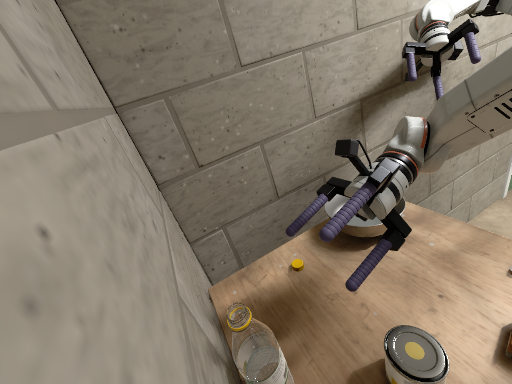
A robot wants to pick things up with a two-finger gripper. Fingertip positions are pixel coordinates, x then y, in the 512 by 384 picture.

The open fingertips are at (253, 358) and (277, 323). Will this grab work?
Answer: No

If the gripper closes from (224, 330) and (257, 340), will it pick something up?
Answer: Yes

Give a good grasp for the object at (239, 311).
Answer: [[225, 340], [261, 314]]

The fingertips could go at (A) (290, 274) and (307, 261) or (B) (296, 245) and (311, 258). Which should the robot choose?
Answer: A

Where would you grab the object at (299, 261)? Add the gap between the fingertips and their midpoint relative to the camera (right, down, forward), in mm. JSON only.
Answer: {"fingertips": [[287, 269], [308, 264]], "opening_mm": 53, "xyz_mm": [107, 191, 591]}

